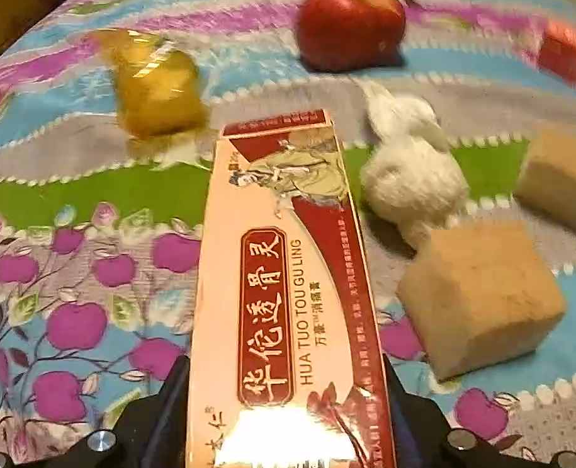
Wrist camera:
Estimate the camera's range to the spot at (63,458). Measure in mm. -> 62 mm.
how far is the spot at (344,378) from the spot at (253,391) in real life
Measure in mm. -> 24 mm.
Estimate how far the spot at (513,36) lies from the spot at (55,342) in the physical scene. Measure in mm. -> 435 mm.
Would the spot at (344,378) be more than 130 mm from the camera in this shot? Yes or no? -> No.
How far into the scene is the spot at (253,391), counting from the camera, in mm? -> 94 mm.
